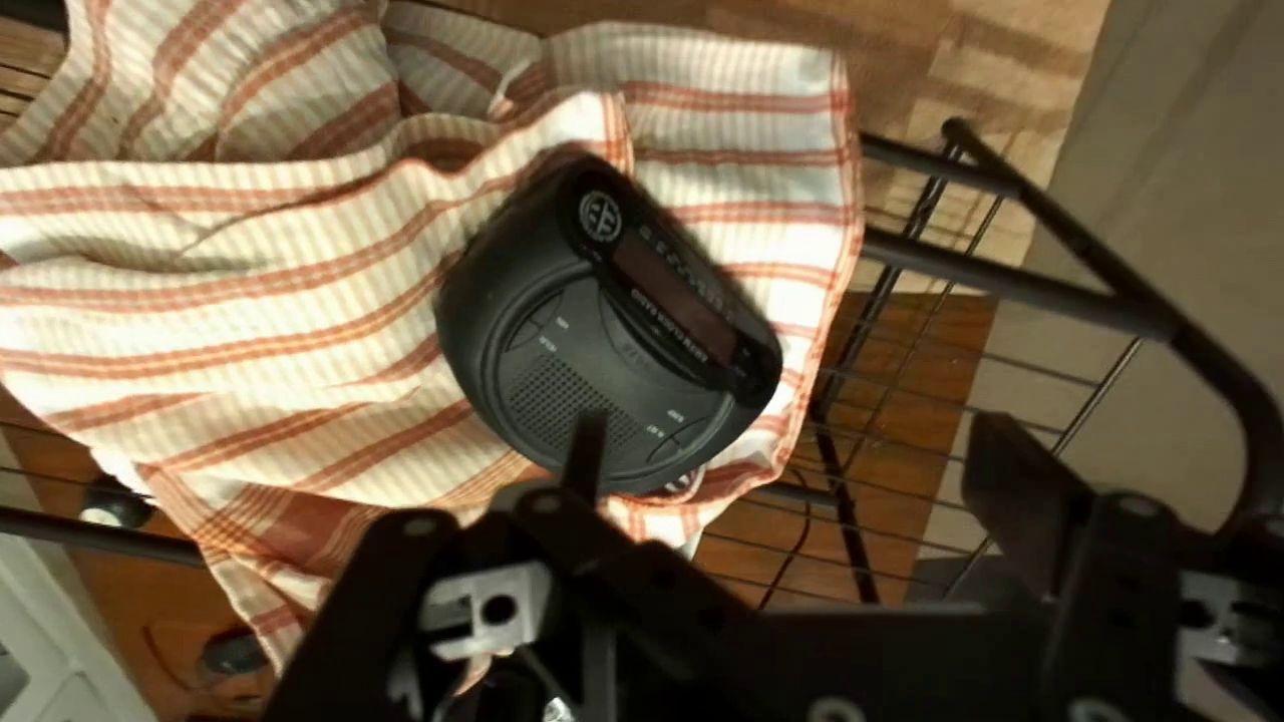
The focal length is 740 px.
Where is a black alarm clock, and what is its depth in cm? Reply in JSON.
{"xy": [612, 331], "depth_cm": 28.0}
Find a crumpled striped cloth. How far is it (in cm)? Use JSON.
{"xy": [251, 331], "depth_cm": 26.3}
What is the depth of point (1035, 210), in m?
0.460
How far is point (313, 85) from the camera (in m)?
0.250
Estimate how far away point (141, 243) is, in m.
0.252
